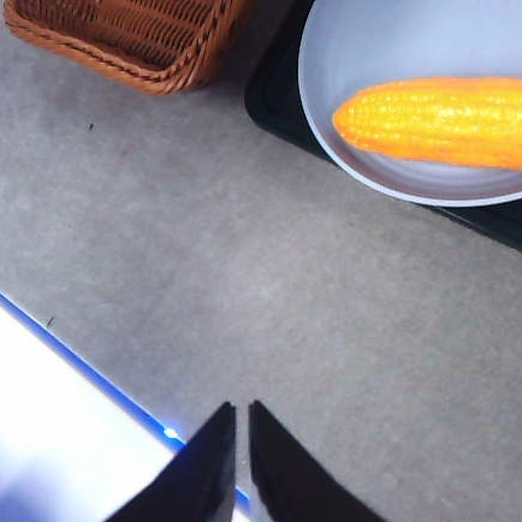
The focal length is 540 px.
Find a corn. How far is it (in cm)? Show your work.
Location: (500, 123)
Edges: (467, 164), (471, 78)
Span in the image = √((471 - 467)² + (164 - 78)²) = 86 px
Physical span ≈ 4.4 cm
Distance = focal length · physical span / span in the image = 540 · 4.4 / 86 = 27.6 cm
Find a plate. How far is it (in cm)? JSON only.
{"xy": [359, 42], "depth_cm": 35.6}
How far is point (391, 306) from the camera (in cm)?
32.1
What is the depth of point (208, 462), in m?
0.091
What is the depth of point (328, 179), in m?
0.353
